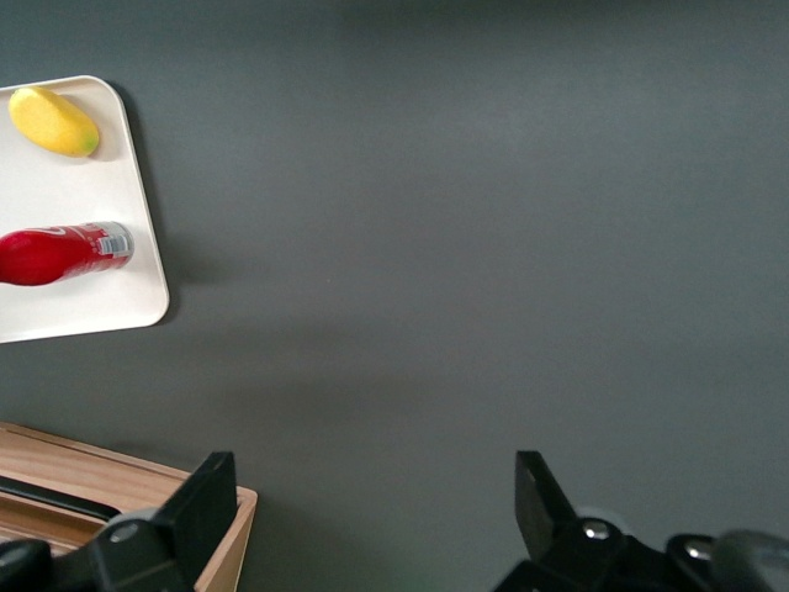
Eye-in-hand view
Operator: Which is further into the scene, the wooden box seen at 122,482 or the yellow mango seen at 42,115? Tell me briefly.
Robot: The wooden box is farther.
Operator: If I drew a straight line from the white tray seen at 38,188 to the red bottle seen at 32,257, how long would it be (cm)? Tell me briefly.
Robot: About 20.8 centimeters.
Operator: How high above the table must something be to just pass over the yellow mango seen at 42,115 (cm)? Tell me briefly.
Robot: It reaches 4.7 centimeters.
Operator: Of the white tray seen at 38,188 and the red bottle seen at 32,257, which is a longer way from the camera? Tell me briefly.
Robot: Farther: the white tray
